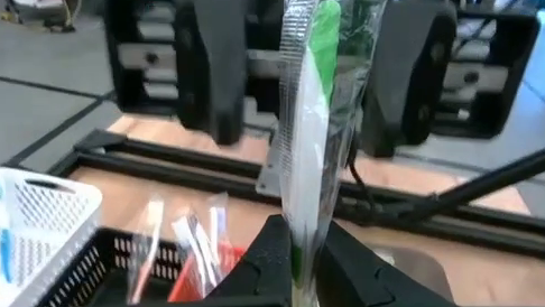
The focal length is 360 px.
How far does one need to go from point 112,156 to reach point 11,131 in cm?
206.9

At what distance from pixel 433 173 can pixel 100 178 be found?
0.558m

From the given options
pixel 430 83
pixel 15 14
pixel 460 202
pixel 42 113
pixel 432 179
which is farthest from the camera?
pixel 15 14

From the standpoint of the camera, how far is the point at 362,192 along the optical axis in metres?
0.546

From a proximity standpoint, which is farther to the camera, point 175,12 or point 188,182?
point 188,182

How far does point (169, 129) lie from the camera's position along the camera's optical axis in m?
0.671

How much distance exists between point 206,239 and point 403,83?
30.2 cm

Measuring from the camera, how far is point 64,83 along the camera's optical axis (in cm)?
275.2

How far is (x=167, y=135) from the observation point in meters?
0.650

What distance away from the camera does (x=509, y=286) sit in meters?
0.447

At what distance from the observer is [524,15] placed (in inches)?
5.74

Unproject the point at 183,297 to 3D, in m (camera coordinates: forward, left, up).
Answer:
(0.340, 0.085, -0.138)

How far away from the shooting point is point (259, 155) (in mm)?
627

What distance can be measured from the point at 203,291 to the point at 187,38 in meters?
0.263

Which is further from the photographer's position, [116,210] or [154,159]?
[154,159]

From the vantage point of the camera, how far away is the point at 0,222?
0.395 m

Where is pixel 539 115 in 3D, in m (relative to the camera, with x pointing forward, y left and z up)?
(2.942, -2.161, 0.302)

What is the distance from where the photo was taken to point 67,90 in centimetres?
267.1

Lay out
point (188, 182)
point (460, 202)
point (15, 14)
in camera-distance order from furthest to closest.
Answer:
1. point (15, 14)
2. point (188, 182)
3. point (460, 202)

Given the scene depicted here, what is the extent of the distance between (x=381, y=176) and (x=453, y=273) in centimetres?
20.7

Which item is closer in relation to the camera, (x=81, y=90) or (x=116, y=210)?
(x=116, y=210)

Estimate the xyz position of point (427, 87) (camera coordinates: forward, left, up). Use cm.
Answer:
(14.3, -6.1, 2.6)

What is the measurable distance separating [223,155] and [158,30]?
18.04 inches
